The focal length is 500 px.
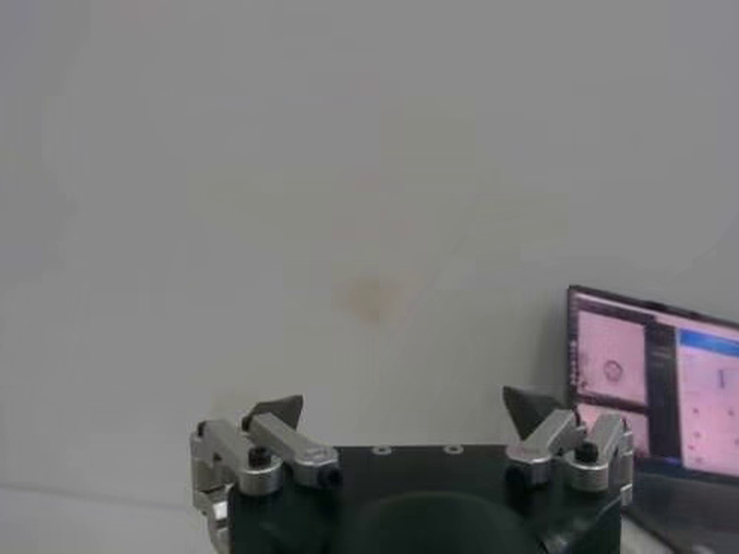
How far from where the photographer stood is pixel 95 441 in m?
0.630

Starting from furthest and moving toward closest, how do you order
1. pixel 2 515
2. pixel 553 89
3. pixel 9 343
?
pixel 553 89 → pixel 9 343 → pixel 2 515

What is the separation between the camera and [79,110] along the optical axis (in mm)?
649

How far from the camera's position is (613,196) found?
29.70 inches

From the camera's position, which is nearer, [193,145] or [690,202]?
[193,145]

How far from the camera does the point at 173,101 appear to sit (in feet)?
2.163

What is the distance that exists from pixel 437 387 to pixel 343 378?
13.5cm

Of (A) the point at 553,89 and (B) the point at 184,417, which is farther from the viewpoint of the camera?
(A) the point at 553,89

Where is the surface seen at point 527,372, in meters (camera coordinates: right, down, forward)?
(0.236, 0.142, 0.731)

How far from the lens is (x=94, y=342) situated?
0.638 m

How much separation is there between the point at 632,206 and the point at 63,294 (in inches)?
32.35

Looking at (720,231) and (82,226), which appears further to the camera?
(720,231)

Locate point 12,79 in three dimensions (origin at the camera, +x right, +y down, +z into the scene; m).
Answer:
(-0.453, -0.251, 0.641)

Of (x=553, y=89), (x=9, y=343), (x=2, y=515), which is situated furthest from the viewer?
(x=553, y=89)

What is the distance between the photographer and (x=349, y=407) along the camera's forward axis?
0.686 m

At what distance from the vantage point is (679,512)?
524mm

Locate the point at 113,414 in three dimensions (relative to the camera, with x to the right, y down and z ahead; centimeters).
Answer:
(-32.6, 17.6, 63.4)

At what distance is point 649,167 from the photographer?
0.765 metres

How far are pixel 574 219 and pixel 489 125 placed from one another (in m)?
0.190

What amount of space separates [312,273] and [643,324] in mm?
491

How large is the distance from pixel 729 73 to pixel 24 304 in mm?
1096

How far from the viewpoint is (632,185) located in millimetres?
760

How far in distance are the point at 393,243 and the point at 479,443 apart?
1.039ft
